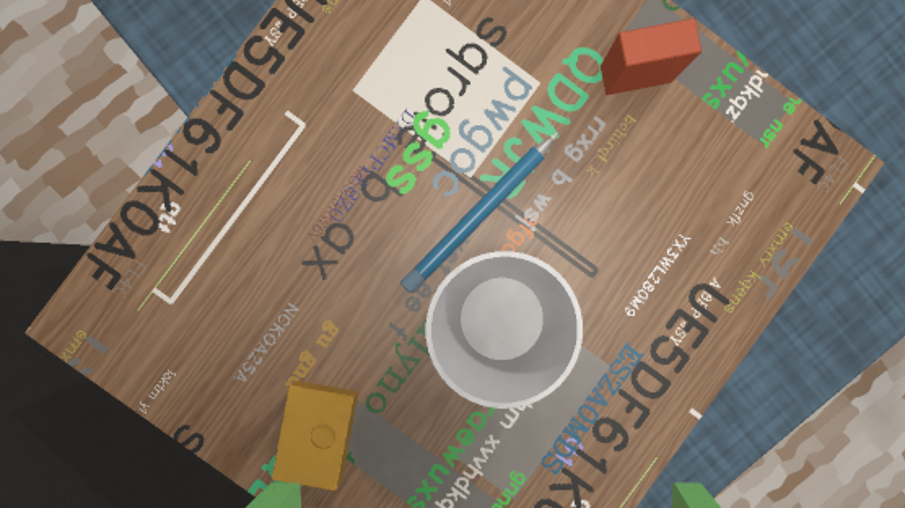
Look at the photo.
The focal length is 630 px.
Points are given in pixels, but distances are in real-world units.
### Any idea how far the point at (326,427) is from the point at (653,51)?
Around 30.9 centimeters.

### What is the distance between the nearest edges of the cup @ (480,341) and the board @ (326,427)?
Around 7.3 centimeters.

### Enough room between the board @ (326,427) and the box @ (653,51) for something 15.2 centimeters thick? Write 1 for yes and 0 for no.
1

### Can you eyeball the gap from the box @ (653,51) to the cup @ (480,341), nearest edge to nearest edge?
Around 12.4 centimeters.

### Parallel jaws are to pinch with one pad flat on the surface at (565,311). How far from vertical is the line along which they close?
Around 80°.

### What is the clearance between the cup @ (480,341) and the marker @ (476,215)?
Around 2.2 centimeters.

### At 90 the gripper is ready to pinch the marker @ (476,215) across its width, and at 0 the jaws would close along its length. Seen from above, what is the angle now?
Around 46°.

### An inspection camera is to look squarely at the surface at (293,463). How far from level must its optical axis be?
Around 90°.

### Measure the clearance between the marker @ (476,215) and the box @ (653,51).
Around 4.3 centimeters.

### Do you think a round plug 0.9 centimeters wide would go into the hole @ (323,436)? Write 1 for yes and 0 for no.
1

